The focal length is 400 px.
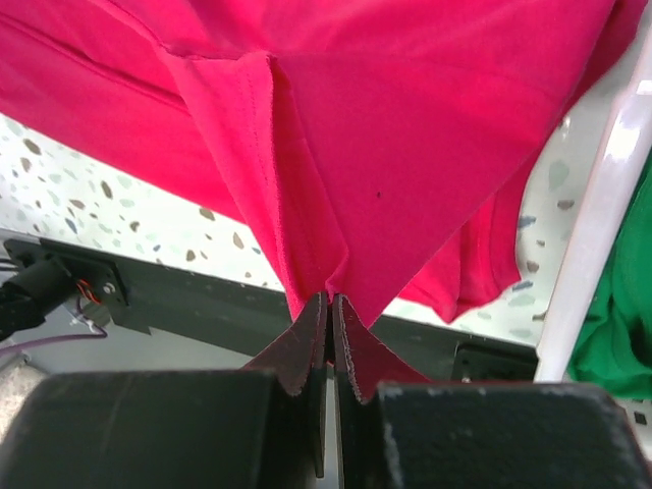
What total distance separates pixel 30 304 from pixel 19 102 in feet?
0.742

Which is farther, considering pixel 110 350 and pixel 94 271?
pixel 110 350

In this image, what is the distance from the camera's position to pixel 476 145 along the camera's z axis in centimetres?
25.1

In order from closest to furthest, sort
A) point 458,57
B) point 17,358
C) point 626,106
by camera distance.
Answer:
point 626,106 < point 458,57 < point 17,358

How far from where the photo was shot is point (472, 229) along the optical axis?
0.979ft

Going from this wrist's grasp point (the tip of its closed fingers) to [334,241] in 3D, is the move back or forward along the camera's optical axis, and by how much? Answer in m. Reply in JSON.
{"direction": "forward", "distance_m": 0.052}

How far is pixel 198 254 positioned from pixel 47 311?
230 mm

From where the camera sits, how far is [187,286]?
0.467 meters

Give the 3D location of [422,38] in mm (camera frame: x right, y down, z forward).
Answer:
(54, -131, 246)

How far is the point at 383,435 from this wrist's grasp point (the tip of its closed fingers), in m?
0.118

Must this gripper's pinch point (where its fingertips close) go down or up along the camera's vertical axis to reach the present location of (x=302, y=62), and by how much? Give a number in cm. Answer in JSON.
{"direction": "up", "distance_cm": 13.7}

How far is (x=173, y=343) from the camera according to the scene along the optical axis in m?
0.540

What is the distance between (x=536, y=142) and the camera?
250mm

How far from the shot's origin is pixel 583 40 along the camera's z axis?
0.214m

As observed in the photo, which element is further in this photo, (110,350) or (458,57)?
(110,350)

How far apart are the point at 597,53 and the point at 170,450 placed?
0.276 metres

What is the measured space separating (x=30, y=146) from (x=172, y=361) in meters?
0.319

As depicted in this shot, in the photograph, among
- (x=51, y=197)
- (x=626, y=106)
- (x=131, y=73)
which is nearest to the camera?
(x=626, y=106)

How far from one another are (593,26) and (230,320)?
0.416m

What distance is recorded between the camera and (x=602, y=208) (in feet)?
0.547

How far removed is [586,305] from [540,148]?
4.44 inches

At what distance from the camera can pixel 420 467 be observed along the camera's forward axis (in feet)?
0.095

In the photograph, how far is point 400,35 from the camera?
24.8 cm

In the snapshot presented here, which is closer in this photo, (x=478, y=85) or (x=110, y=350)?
(x=478, y=85)

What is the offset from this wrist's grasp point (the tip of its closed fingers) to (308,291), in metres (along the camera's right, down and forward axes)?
(-0.010, 0.000, 0.029)

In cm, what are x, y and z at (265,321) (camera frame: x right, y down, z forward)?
(-7.7, 7.9, 44.8)

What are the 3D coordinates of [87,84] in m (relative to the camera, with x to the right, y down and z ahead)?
(-0.220, -0.149, 0.353)
